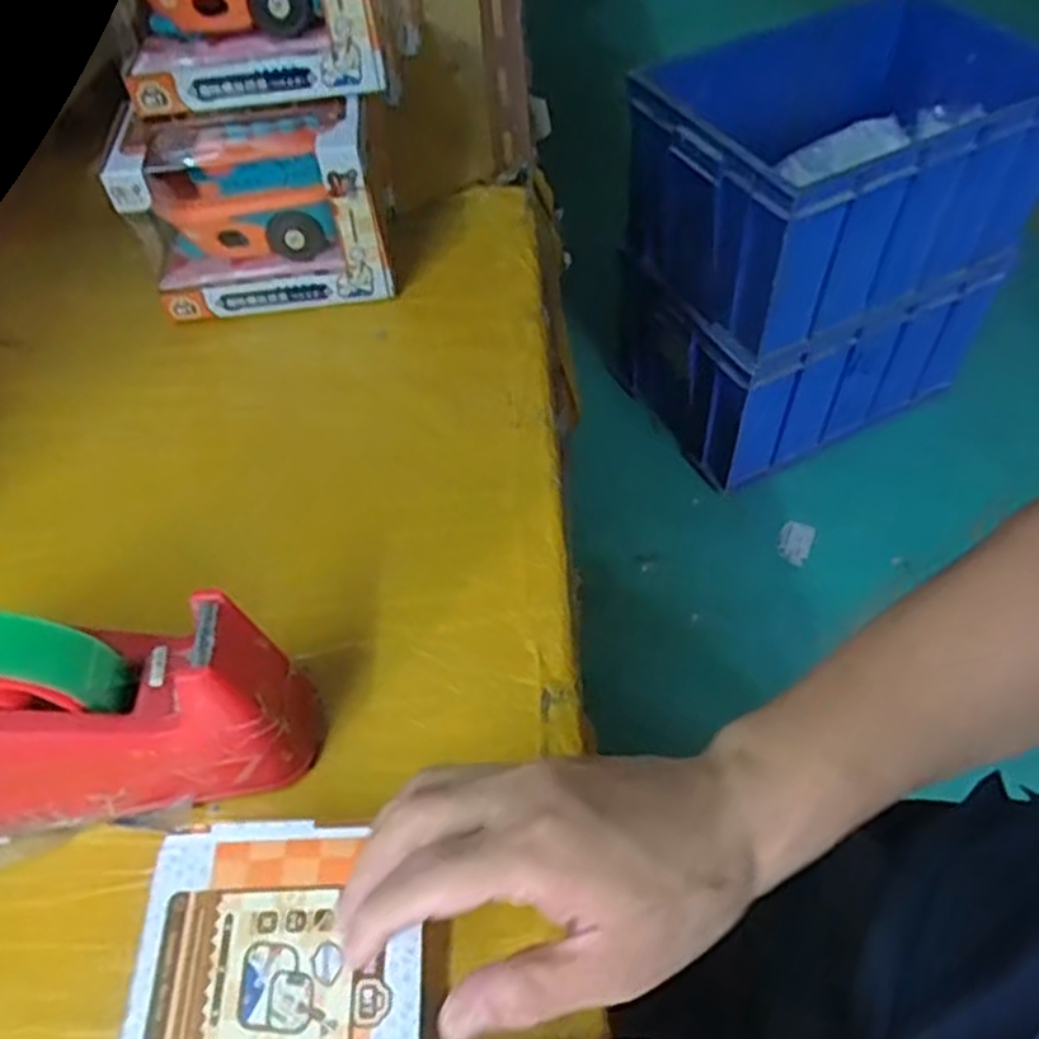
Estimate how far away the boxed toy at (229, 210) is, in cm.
60.1
